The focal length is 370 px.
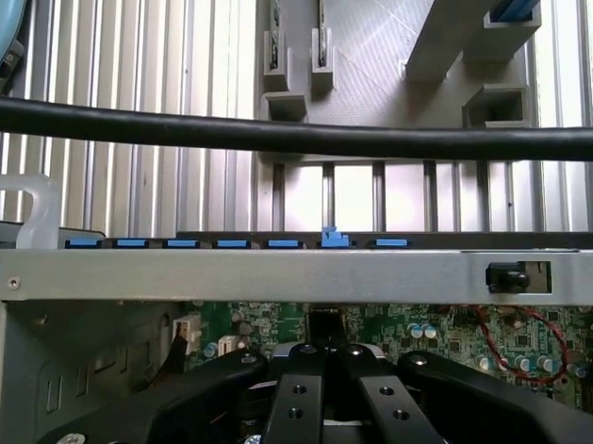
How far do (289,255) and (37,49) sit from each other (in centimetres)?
34.3

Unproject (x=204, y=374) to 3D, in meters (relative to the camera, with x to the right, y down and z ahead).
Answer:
(-0.025, 0.041, 0.099)

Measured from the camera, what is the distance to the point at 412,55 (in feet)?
0.88

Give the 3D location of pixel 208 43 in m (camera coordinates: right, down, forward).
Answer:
(-0.074, -0.150, 0.312)

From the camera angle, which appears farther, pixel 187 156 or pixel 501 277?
pixel 187 156

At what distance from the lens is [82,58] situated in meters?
0.32

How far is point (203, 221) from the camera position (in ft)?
0.97

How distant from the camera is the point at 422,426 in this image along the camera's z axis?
0.243 ft

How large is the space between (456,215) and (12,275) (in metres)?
0.27

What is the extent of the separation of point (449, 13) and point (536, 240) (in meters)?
0.16

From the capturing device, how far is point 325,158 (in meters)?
0.29

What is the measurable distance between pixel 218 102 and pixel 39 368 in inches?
9.00

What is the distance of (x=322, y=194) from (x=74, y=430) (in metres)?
0.24

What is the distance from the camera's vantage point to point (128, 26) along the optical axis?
31.8 cm

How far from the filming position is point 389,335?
261 millimetres

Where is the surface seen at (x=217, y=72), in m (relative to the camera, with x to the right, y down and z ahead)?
(-0.066, -0.125, 0.309)

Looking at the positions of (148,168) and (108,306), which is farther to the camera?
(148,168)

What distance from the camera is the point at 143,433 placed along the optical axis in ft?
0.24

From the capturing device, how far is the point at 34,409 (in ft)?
0.47

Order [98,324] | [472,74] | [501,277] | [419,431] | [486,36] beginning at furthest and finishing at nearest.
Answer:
1. [472,74]
2. [486,36]
3. [98,324]
4. [501,277]
5. [419,431]

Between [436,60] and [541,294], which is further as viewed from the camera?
[436,60]

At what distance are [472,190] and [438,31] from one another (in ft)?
0.39

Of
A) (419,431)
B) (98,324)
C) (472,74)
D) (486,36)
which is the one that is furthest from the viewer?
(472,74)
